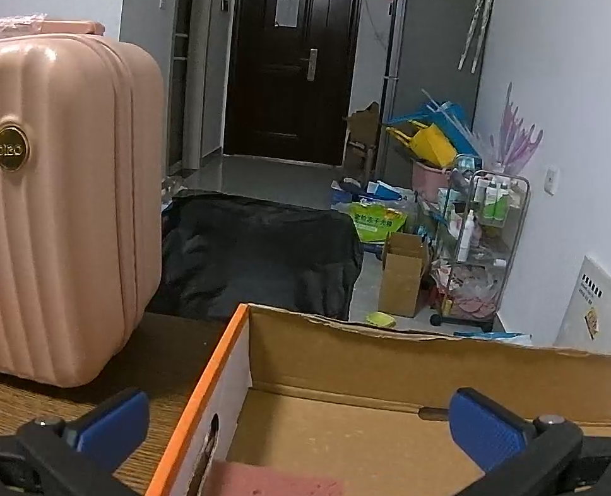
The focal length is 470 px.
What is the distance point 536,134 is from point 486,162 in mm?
353

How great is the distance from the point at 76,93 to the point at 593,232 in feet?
4.535

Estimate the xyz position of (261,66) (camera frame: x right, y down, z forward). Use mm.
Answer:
(-421, -1745, 4294)

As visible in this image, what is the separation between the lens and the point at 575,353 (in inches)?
11.59

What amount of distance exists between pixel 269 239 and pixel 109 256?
0.812 meters

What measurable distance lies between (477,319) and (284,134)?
312.7cm

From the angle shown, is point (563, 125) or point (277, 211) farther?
point (563, 125)

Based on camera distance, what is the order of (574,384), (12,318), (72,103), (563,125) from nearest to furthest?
(72,103) → (12,318) → (574,384) → (563,125)

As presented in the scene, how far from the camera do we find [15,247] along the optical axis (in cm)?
24.1

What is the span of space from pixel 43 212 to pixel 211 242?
0.890 m

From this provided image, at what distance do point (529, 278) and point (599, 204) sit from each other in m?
0.518

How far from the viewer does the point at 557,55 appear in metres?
1.508

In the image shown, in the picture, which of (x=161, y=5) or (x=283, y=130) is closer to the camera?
(x=161, y=5)

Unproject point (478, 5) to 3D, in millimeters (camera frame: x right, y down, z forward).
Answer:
(1005, -1431, 2374)

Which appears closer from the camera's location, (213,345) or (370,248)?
(213,345)

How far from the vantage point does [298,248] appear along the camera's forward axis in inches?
42.30

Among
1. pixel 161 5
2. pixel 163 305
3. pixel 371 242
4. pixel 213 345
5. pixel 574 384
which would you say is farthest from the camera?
pixel 161 5

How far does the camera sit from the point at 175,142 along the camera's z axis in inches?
140.50

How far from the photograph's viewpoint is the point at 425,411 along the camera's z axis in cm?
32.3

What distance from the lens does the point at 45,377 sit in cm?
27.7

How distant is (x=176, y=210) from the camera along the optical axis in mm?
1116

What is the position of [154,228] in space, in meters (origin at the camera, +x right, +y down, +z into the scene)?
(-0.119, -0.016, 0.361)

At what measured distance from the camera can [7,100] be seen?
0.209 meters
